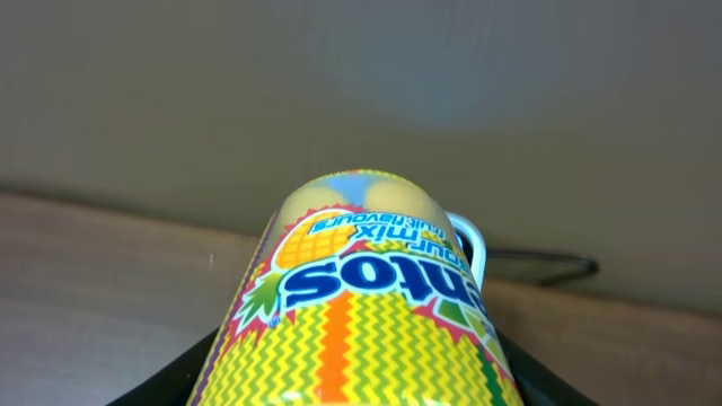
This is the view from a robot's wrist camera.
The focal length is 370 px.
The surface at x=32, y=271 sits 0.306 m from the camera.
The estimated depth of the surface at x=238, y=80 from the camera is 0.255 m.
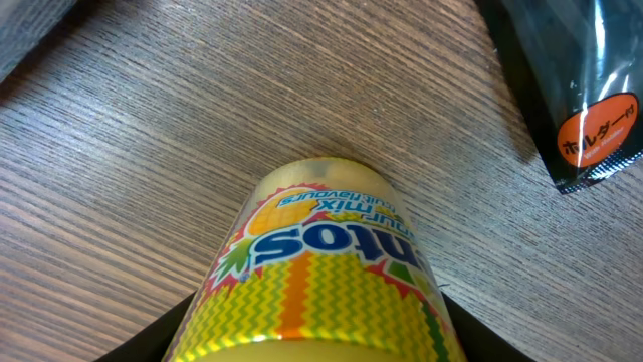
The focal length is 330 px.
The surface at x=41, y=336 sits 0.158 m from the camera.
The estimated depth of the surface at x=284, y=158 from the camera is 0.110 m.
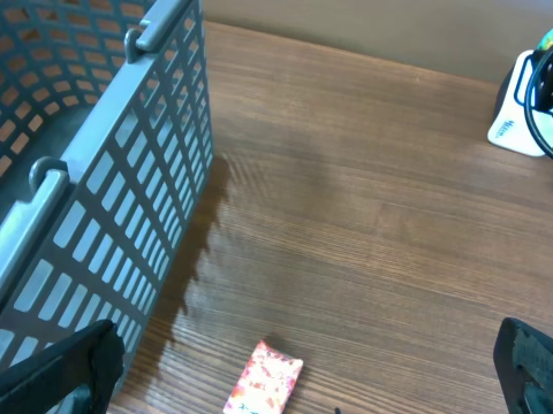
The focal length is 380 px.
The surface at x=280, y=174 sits 0.515 m from the camera.
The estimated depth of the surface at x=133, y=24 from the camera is 0.402 m.
